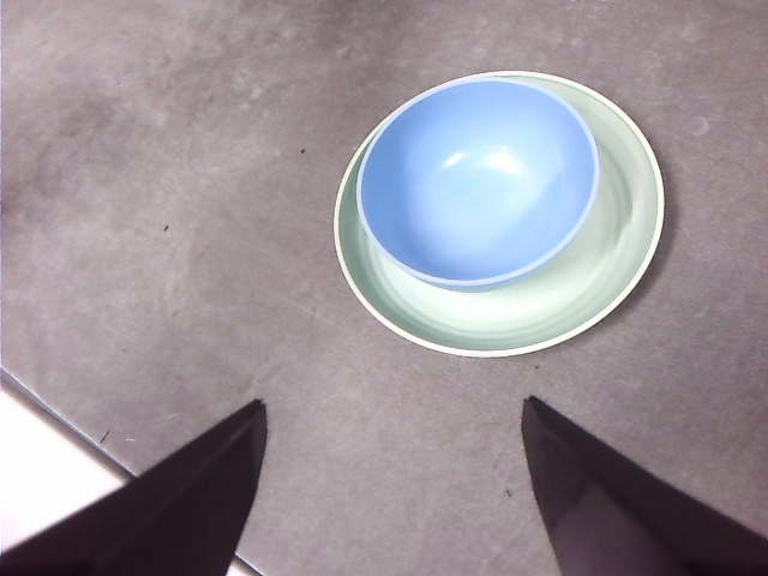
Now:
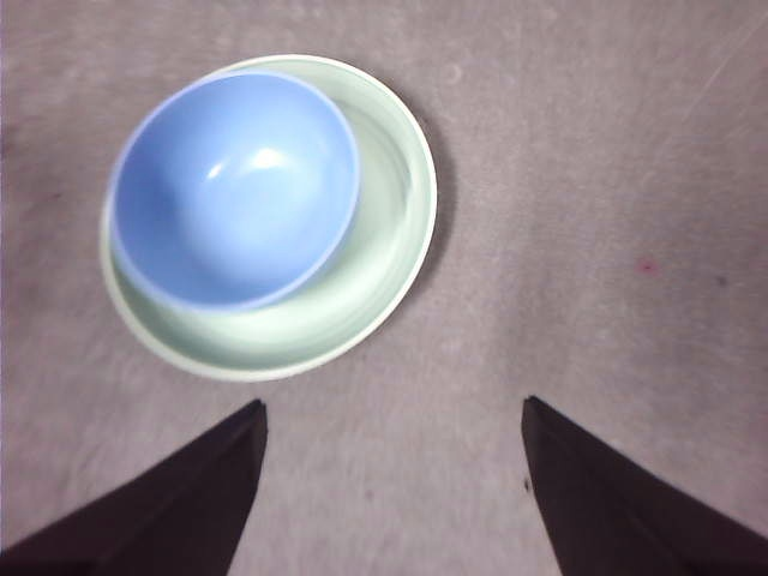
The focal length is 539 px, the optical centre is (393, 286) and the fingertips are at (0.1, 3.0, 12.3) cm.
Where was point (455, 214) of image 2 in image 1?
[667, 260]
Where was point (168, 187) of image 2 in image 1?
[407, 166]
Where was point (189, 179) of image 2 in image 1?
[426, 163]
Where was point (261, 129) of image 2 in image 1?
[504, 132]
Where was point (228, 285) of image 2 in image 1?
[433, 262]
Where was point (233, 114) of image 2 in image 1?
[480, 115]
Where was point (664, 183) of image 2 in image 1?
out of view
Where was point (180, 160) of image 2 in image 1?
[423, 145]
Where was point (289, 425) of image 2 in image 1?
[449, 403]
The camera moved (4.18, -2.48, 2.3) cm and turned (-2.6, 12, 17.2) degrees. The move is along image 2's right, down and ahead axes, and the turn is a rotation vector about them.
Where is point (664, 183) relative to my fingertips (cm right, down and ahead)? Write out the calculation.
In image 1: out of view, so can't triangulate
Depth by eye ≈ 31.1 cm
Right of the camera = (x − centre x) × depth ÷ focal length = (664 − 393) × 31.1 ÷ 539 = 15.6 cm
Down from the camera = (y − centre y) × depth ÷ focal length = (183 − 286) × 31.1 ÷ 539 = -5.9 cm
Offset = (right, down, depth) − fingertips = (15.6, -5.9, 31.1) − (0.1, 3.0, 12.3) = (15.5, -8.9, 18.8) cm
Between the fingers? no
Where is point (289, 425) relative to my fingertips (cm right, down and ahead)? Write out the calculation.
In image 1: (449, 403)
Lens distortion: small
With the camera's turn undone = (449, 403) rotated by (2.6, -12, -17.2) degrees = (365, 373)
Disparity in x = 365 − 289 = 76 px
Pixels from centre = 365 − 393 = -28 px
Depth = (focal length × move right − pixels from centre × move ahead) ÷ disparity = (539 × 4.18 − (-28) × 2.3) ÷ 76 = (2253.02 − (-64.4)) ÷ 76 = 2317.42 ÷ 76 = 30.5 cm
Right of the camera = (x − centre x) × depth ÷ focal length = (289 − 393) × 30.5 ÷ 539 = -5.9 cm
Down from the camera = (y − centre y) × depth ÷ focal length = (425 − 286) × 30.5 ÷ 539 = 7.9 cm
Offset = (right, down, depth) − fingertips = (-5.9, 7.9, 30.5) − (0.1, 3.0, 12.3) = (-6.0, 4.9, 18.2) cm
Between the fingers? no
